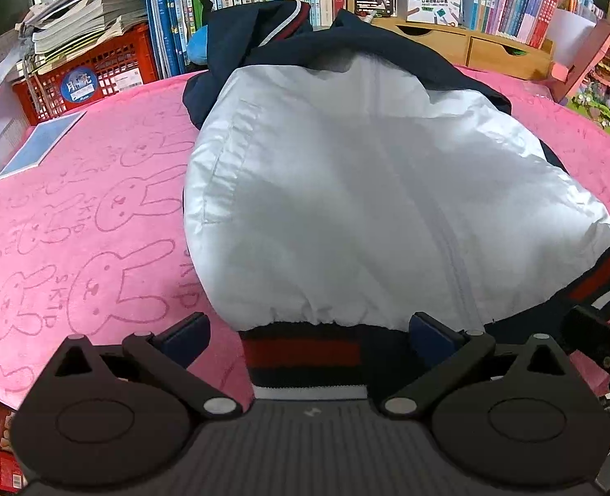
Query: From this vantage point, how far off is the point at (170, 161)? I need it in inches.
Result: 11.9in.
Query: closest to cam between the point at (534, 175) and the point at (431, 287)?
Result: The point at (431, 287).
Query: how far is it the point at (517, 75) to the point at (431, 287)
I need it in inches.
Result: 24.9in.
Query: Give me the depth of the point at (264, 121). I need it in inches.
Result: 9.0in.
Query: Out of the point at (447, 54) and the point at (83, 399), which is closer in?
Result: The point at (83, 399).
Query: From this vantage point, how far off is the point at (517, 75)? I need it in inches.
Result: 18.7in.
